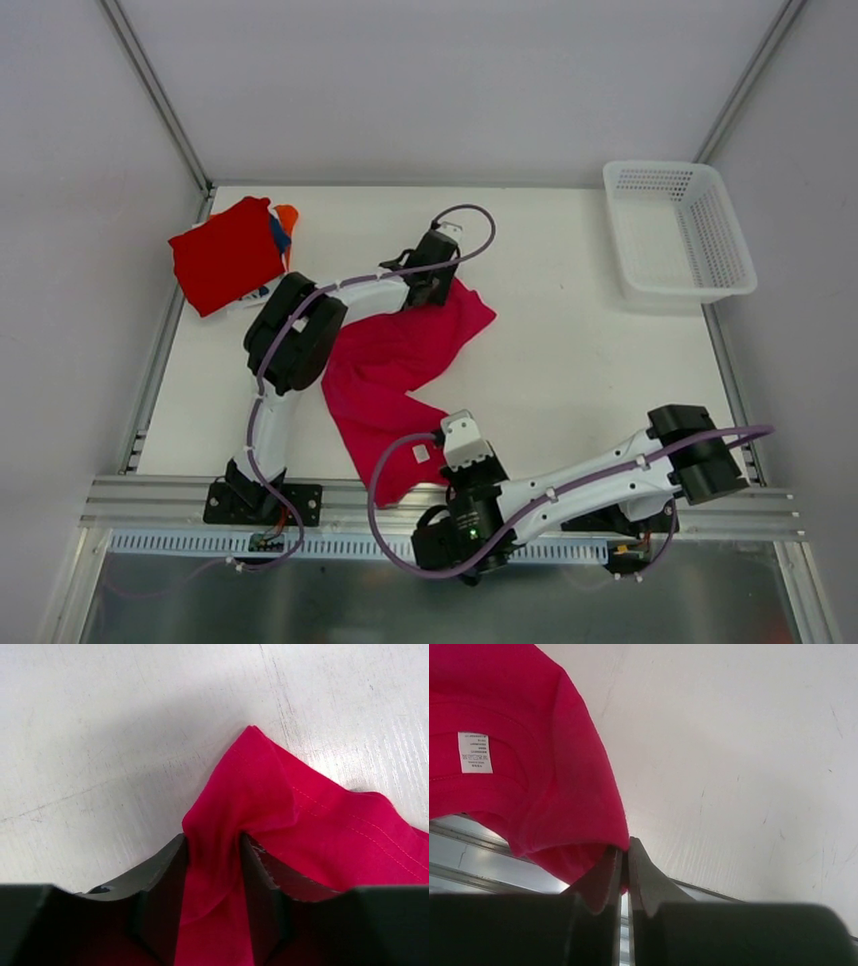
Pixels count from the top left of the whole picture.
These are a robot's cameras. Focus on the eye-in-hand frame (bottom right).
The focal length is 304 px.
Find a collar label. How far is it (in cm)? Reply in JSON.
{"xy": [475, 751], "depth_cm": 22.2}
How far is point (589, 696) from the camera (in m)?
0.276
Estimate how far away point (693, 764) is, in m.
0.304
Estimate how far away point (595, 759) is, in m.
0.187
